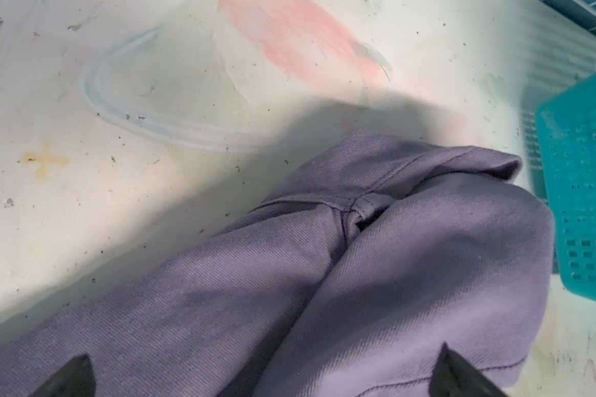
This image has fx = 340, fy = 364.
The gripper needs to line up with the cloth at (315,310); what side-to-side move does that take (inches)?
Close to 1.0 in to the right.
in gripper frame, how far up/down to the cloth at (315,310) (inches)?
You'd move 2.6 in down.
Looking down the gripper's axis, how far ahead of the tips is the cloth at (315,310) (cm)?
6.6 cm forward.
